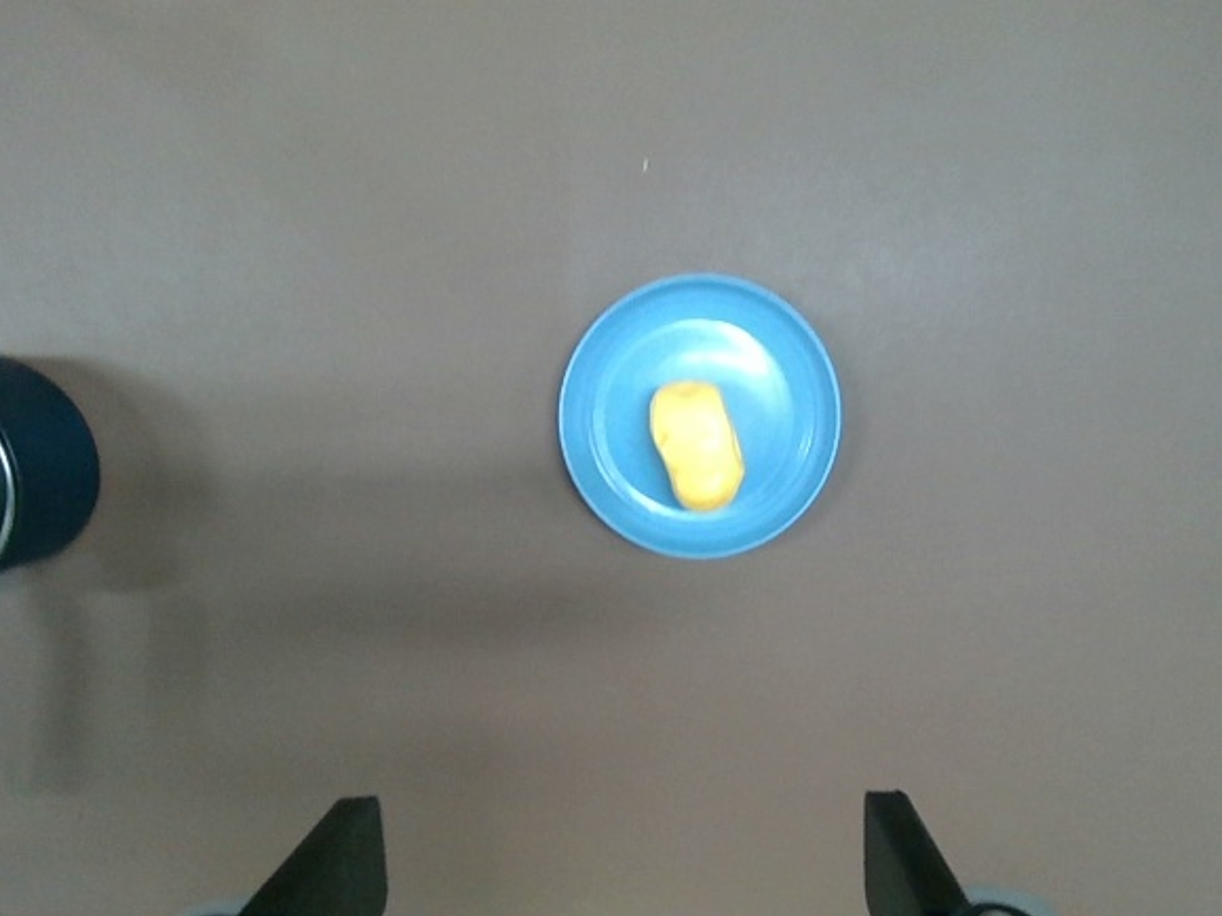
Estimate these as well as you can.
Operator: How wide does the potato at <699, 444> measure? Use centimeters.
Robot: 5.3 centimeters
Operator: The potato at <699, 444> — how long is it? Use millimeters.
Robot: 91 millimeters
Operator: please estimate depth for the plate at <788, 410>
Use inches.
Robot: 23.0 inches
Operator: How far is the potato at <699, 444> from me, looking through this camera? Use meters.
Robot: 0.546 meters
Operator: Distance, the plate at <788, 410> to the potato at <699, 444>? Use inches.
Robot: 3.1 inches
